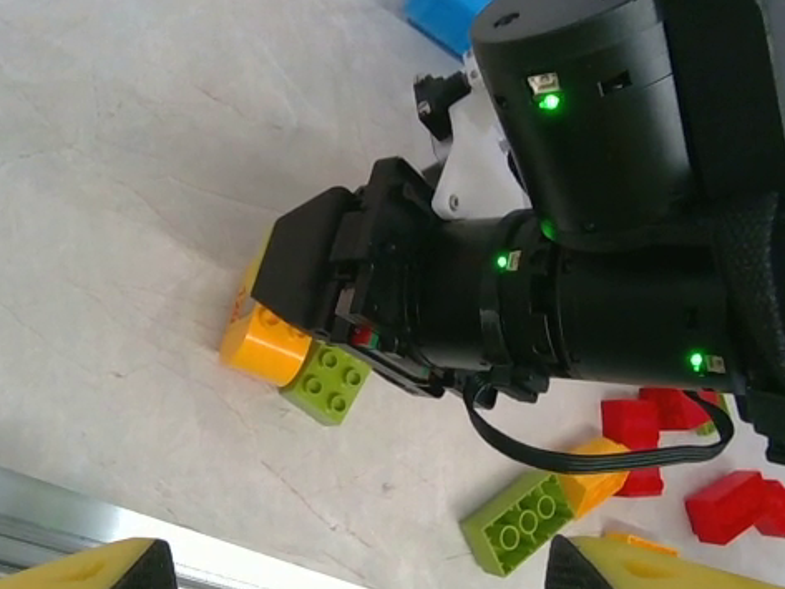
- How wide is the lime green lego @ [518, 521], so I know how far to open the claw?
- The lime green lego @ [518, 521] measures 3.8 cm across.
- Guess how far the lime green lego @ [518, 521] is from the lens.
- In this image, the depth of the lime green lego @ [518, 521] is roughly 37.0 cm.
